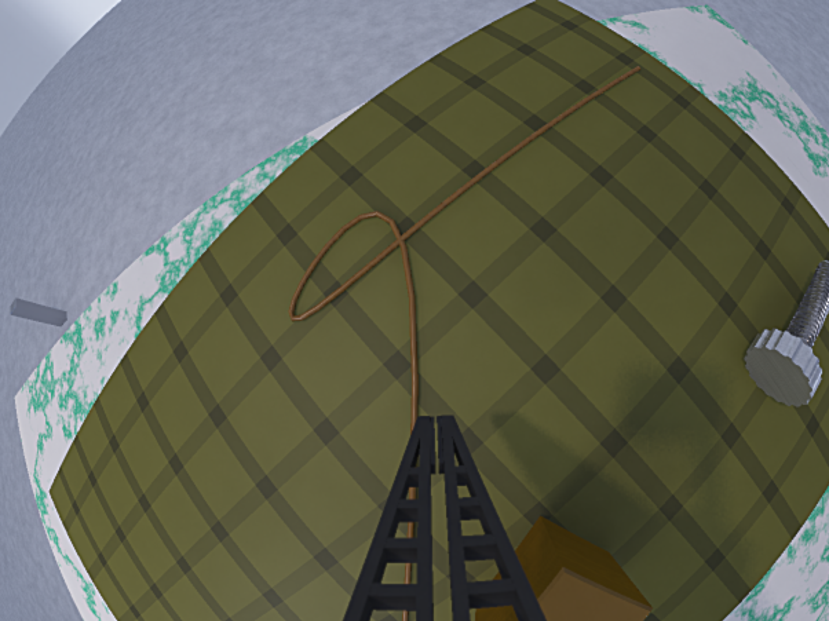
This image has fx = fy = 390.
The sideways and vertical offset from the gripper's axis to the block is 0.048 m right and 0.054 m down.
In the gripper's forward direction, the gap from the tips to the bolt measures 0.006 m.
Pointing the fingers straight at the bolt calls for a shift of 0.172 m right and 0.017 m up.
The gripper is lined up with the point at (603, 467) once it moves 0.087 m right and 0.054 m down.
